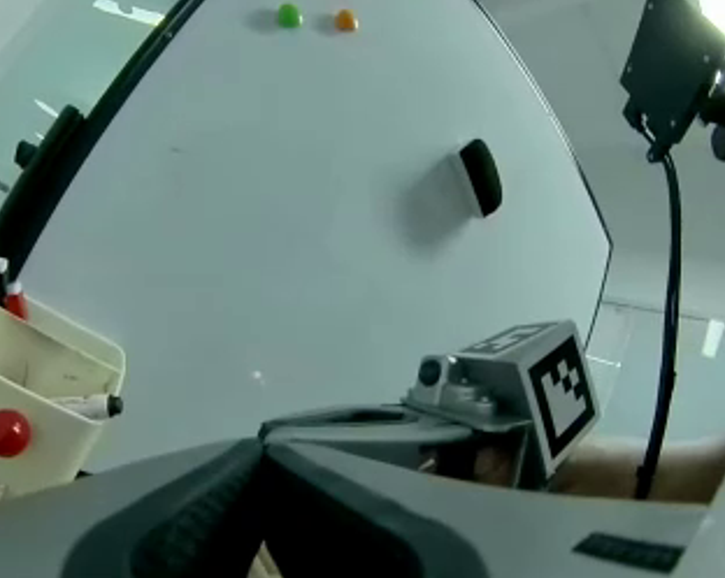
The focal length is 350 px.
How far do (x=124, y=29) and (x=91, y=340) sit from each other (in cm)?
112.4

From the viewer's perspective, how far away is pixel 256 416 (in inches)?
14.40

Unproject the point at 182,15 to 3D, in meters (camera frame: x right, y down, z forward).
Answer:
(-0.155, -0.266, 0.247)

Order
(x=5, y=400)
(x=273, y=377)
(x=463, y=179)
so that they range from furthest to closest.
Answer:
1. (x=463, y=179)
2. (x=273, y=377)
3. (x=5, y=400)

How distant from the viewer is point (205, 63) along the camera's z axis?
0.273 meters

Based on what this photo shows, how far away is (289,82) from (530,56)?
304.7cm

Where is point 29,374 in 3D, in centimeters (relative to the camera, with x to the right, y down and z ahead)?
(-23.9, 7.1, 18.0)

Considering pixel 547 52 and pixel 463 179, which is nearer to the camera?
pixel 463 179

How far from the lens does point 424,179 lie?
0.469 meters

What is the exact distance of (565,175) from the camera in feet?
2.494

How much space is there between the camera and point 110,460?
271 mm

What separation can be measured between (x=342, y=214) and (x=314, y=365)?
0.177m

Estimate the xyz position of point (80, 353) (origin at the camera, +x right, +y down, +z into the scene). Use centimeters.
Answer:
(-20.7, 5.4, 20.5)

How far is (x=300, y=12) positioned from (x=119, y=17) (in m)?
0.949

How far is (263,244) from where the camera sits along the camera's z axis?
34.0 cm

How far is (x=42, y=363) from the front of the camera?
187 millimetres

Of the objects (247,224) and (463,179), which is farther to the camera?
(463,179)

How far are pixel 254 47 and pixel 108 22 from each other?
3.088ft

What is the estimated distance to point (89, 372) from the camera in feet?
0.690

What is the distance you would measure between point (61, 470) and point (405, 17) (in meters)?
0.627

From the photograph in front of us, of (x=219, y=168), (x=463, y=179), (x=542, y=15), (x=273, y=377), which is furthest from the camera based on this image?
(x=542, y=15)

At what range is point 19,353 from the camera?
17.5 cm
